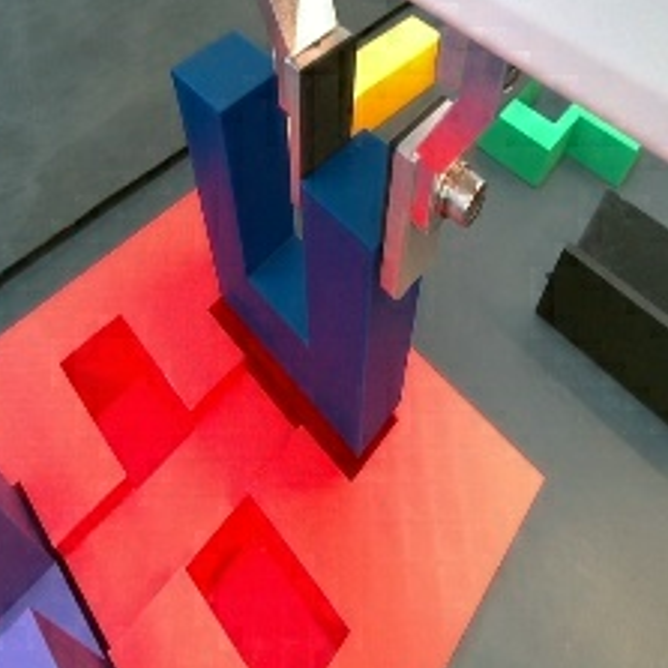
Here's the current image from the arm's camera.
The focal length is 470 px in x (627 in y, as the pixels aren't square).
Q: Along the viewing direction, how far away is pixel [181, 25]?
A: 37.5 centimetres
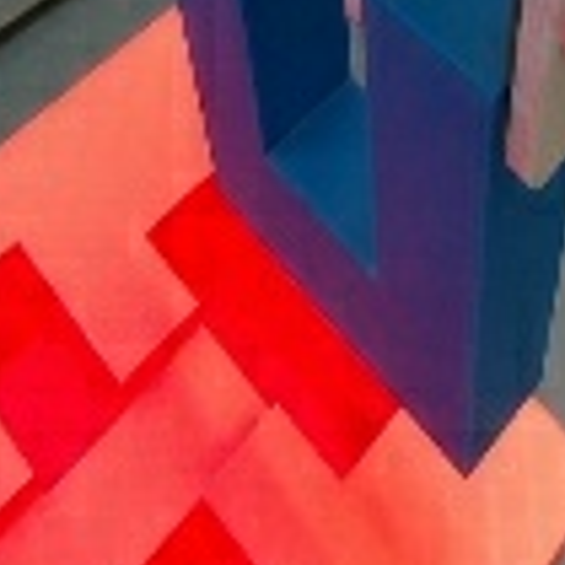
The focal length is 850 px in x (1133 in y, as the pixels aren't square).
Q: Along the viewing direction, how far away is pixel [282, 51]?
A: 21.4 centimetres
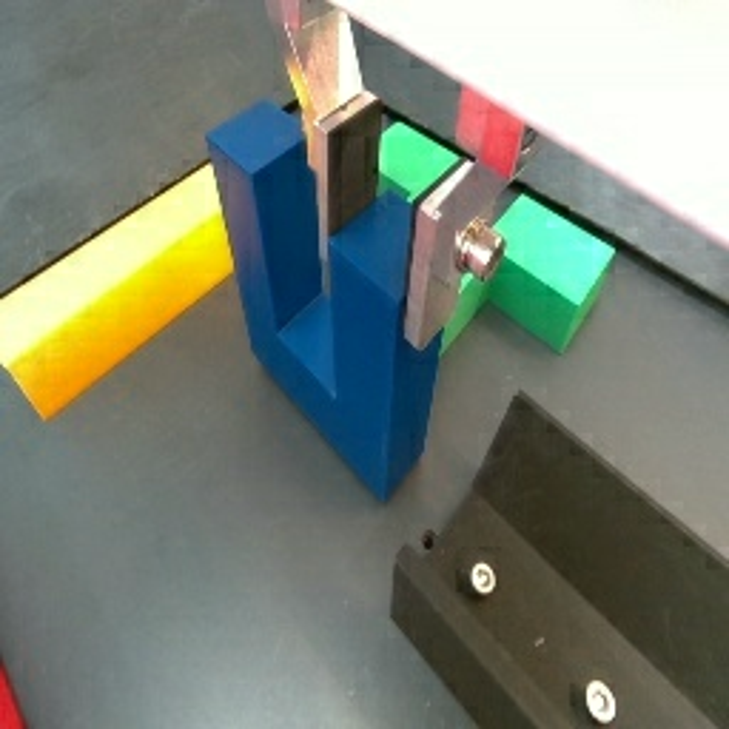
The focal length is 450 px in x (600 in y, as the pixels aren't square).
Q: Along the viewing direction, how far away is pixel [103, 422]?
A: 23.7 centimetres
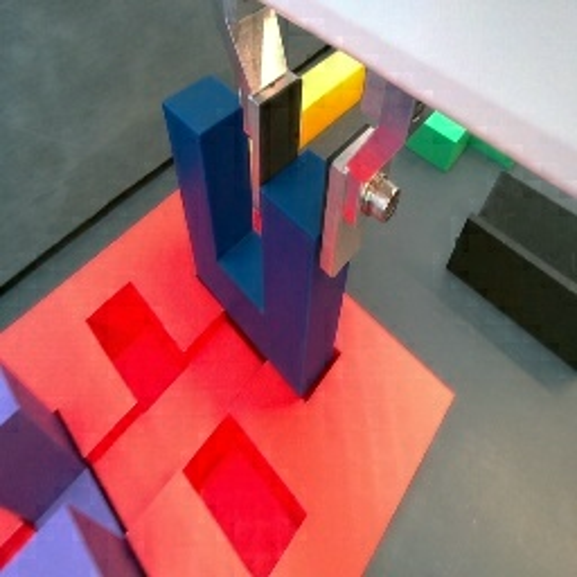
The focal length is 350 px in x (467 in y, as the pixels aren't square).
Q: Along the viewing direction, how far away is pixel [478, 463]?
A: 24.3 centimetres
